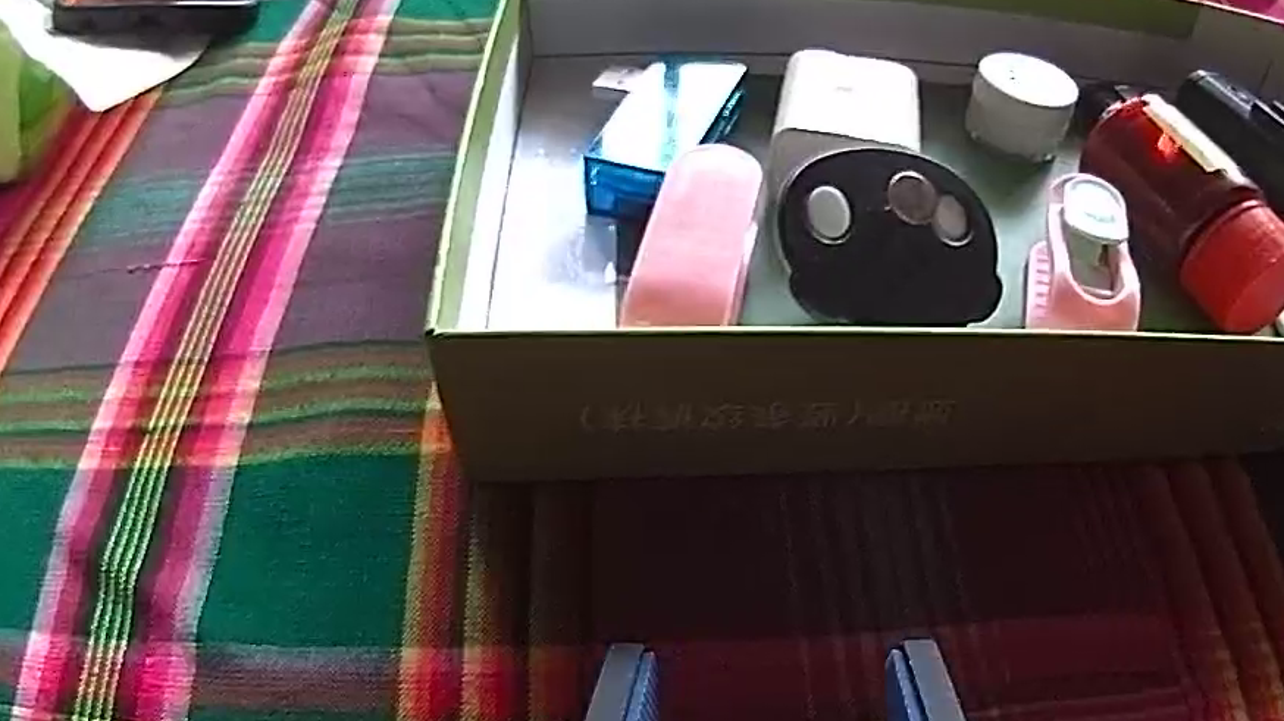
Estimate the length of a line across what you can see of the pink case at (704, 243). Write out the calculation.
True size ≈ 1.8 cm
Endpoints: (647, 229), (749, 254)
Apparent size = √((749 - 647)² + (254 - 229)²) = 105 px
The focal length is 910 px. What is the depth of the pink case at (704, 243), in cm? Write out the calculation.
Depth = focal length · true size / apparent size = 910 · 1.8 / 105 = 15.6 cm
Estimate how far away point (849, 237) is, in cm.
16.6
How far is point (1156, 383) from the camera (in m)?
0.14
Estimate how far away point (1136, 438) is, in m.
0.16
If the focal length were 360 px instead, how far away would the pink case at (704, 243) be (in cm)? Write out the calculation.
Depth = focal length · true size / apparent size = 360 · 1.8 / 105 = 6.2 cm
